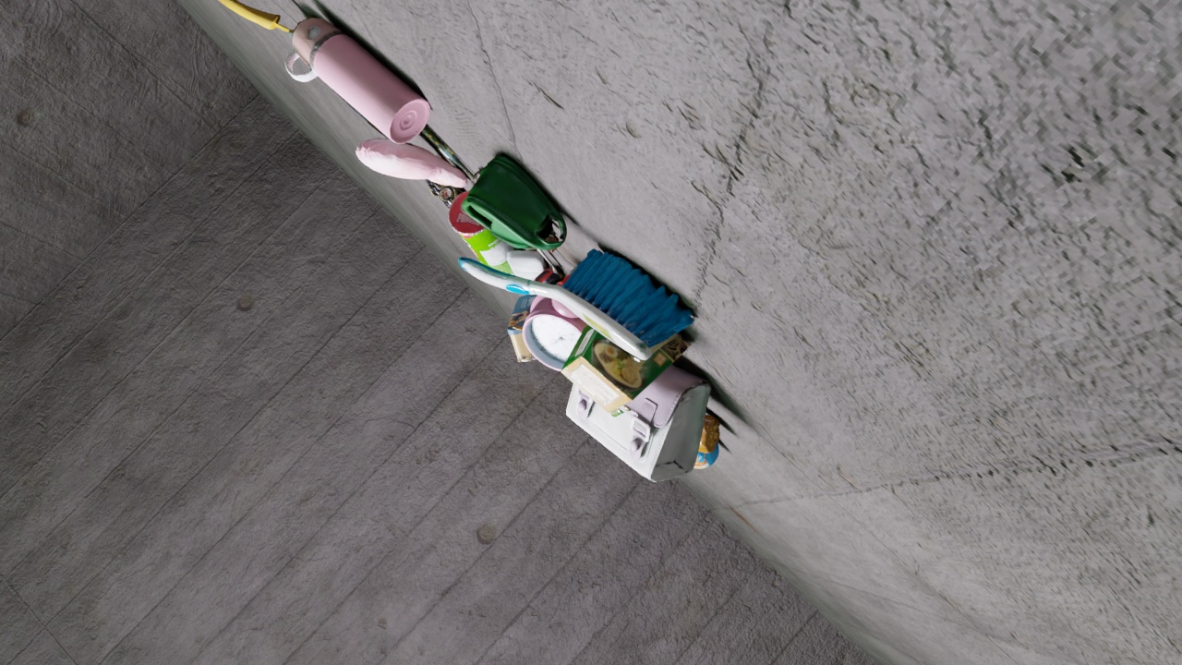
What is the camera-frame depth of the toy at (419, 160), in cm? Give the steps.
Edge pixels: (355, 151), (465, 175)
Real size parallel to the image plane ≈ 16.6 cm
Apparent size = sqrt((465 - 355)^2 + (175 - 151)^2) = 113 px
Focal length ≈ 850 px
Depth = focal length * real size / apparent size = 850 * 16.6 / 113 = 124.9 cm
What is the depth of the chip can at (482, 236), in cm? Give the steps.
Edge pixels: (452, 200), (511, 273)
Real size parallel to the image plane ≈ 15.0 cm
Apparent size = sqrt((511 - 452)^2 + (273 - 200)^2) = 94 px
Depth = focal length * real size / apparent size = 850 * 15.0 / 94 = 135.6 cm
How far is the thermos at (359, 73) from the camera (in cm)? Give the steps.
Edge pixels: (291, 36), (426, 125)
Real size parallel to the image plane ≈ 20.2 cm
Apparent size = sqrt((426 - 291)^2 + (125 - 36)^2) = 162 px
Depth = focal length * real size / apparent size = 850 * 20.2 / 162 = 106.0 cm
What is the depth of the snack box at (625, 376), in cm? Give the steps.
Edge pixels: (601, 406), (679, 334)
Real size parallel to the image plane ≈ 12.5 cm
Apparent size = sqrt((679 - 601)^2 + (406 - 334)^2) = 106 px
Depth = focal length * real size / apparent size = 850 * 12.5 / 106 = 100.2 cm
